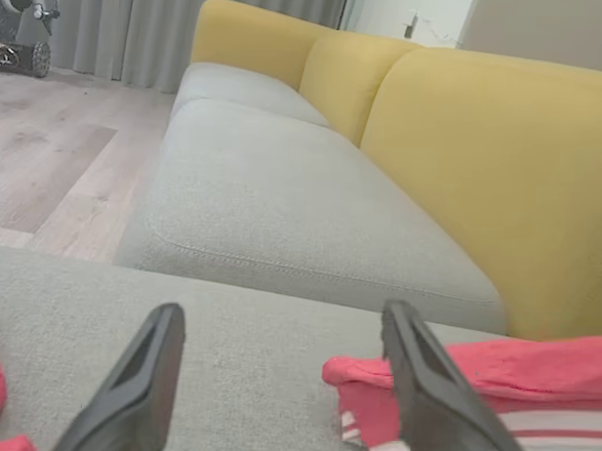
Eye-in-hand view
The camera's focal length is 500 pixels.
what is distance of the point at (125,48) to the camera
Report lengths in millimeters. 3469 mm
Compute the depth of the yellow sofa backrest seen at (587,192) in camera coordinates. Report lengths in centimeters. 71.8 cm
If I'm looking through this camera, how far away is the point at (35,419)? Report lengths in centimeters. 25.5 cm
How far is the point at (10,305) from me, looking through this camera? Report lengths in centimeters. 34.9 cm
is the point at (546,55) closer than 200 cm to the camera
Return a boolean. true
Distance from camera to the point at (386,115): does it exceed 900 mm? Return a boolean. true
